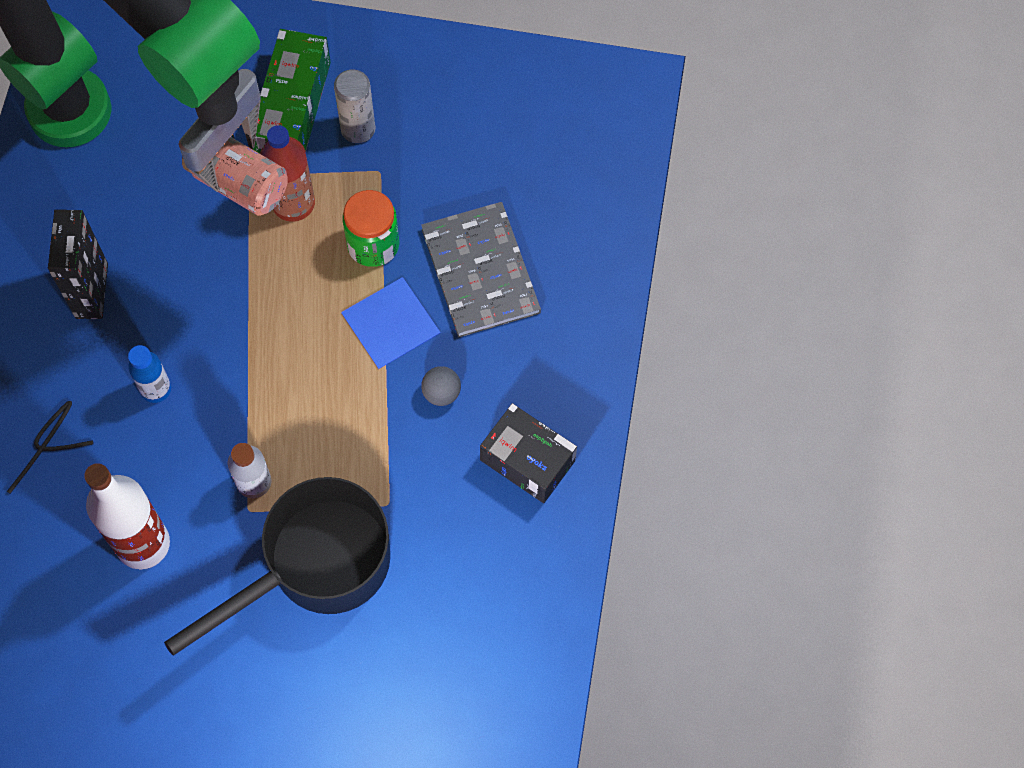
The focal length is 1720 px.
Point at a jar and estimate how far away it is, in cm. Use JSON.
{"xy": [370, 228], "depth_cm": 246.8}
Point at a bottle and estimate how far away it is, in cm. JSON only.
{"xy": [125, 518], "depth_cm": 220.9}
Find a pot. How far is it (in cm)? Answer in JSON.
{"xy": [313, 554], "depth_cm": 239.8}
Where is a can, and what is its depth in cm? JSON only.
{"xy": [354, 106], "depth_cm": 253.4}
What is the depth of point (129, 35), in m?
2.706
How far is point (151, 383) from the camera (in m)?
2.415
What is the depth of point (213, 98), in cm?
205.9
